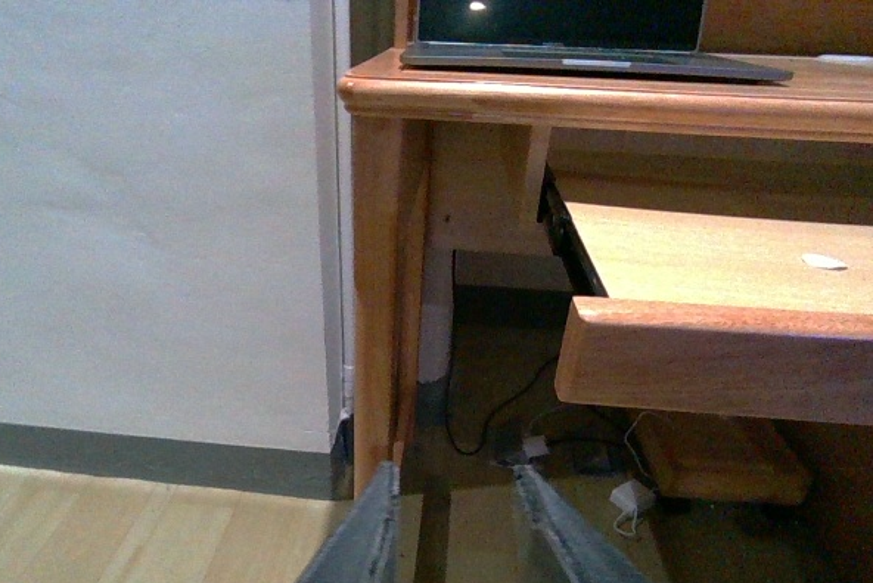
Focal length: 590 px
Q: my fingertips and the desk leg: how far apart?
A: 383 millimetres from the fingertips.
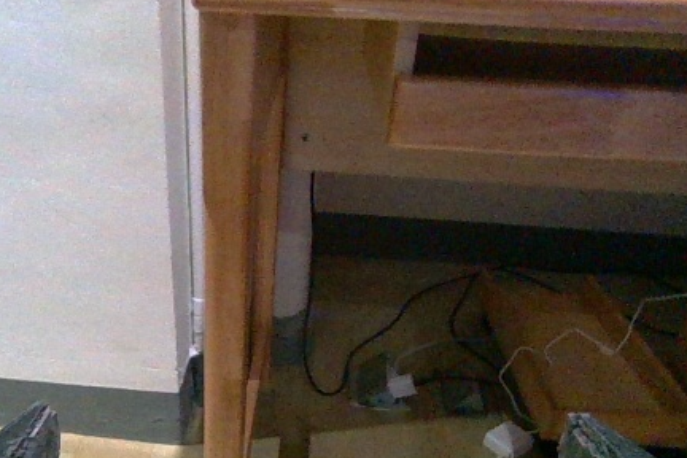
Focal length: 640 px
Q: my fingertips and the desk leg: how far apart?
A: 382 millimetres from the fingertips.
